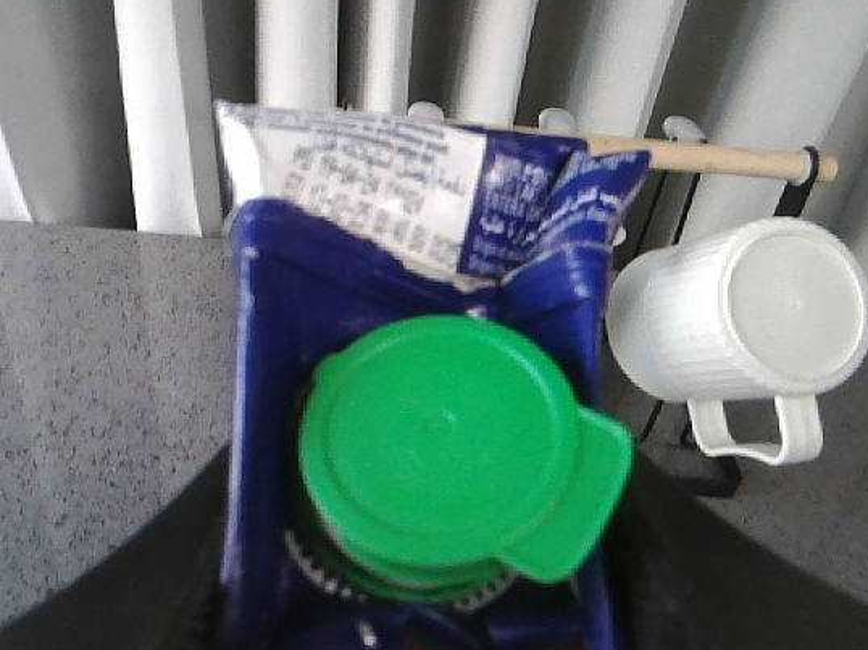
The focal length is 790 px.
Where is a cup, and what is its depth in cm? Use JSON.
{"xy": [755, 310], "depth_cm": 32.0}
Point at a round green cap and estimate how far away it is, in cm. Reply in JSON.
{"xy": [455, 463], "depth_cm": 7.7}
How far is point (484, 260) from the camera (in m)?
0.09
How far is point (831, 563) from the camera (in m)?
0.40
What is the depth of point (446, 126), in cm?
9.2
